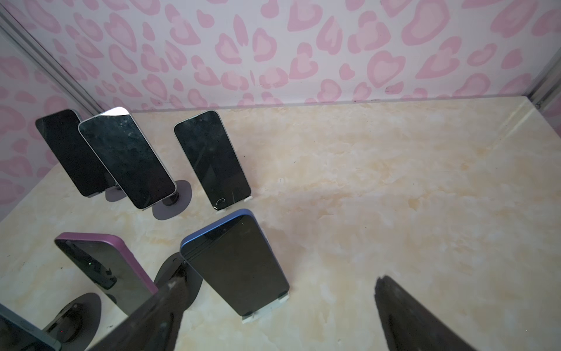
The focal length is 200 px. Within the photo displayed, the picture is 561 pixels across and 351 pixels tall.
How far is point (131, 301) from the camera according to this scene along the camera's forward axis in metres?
0.236

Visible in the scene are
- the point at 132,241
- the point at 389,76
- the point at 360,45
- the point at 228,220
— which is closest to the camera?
the point at 228,220

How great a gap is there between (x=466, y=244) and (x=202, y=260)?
1.110 feet

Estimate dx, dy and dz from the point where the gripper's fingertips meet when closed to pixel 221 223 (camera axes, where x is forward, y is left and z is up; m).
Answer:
(0.080, 0.052, 0.011)

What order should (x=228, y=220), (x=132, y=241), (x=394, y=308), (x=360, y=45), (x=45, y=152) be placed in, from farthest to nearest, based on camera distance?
(x=45, y=152) → (x=360, y=45) → (x=132, y=241) → (x=228, y=220) → (x=394, y=308)

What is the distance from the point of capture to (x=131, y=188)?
1.060ft

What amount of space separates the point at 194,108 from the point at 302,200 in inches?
17.82

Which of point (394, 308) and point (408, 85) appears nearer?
point (394, 308)

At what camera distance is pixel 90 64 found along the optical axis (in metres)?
0.563

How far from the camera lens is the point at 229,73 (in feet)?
1.658

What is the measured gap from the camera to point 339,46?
1.353 feet

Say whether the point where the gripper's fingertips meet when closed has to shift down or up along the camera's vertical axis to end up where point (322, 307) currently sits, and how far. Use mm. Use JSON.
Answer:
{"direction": "down", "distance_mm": 109}

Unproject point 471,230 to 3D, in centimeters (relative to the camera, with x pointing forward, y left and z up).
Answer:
(27.5, -27.2, -7.1)

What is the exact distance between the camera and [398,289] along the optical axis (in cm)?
8.1

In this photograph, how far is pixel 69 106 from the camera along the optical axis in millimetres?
633

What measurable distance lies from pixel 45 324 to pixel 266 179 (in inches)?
16.13

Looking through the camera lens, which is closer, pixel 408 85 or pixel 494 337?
pixel 494 337

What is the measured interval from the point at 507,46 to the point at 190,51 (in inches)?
25.55

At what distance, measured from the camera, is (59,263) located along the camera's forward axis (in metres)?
0.365

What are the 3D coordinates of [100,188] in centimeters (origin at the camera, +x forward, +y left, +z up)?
(38.8, 35.3, -2.2)

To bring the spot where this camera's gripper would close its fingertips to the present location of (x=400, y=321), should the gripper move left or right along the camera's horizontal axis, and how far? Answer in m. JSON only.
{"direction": "right", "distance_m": 0.047}

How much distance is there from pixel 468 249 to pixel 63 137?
0.671 meters

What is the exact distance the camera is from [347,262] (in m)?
0.281

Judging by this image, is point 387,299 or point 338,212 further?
point 338,212

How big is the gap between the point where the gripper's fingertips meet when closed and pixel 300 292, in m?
0.204

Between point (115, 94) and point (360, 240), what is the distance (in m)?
0.805

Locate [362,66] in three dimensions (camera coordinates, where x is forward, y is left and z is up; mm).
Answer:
(433, -185, 225)
